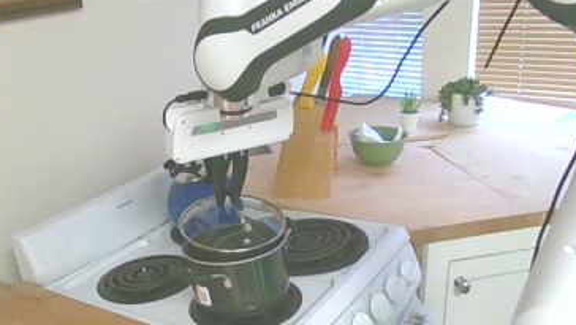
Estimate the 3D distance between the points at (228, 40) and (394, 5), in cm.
18.6
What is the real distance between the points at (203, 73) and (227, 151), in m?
0.203
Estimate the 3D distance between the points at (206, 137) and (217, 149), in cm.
2.9
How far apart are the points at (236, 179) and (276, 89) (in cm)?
15.4
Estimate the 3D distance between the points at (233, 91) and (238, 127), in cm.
18.7
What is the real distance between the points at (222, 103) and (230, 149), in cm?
8.4
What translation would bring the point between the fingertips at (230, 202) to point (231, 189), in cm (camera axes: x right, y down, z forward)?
0.3, -1.9, -2.4
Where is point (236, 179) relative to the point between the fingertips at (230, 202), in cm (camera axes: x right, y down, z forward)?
1.0, -3.3, -2.9
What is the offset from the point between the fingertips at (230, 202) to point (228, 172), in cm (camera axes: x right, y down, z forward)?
-0.2, -4.4, -4.3
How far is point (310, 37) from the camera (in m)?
0.663
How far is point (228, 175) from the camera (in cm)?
96.6
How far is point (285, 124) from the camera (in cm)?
96.2
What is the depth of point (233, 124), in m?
0.922
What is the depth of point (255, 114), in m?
0.932
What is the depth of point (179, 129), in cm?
88.1
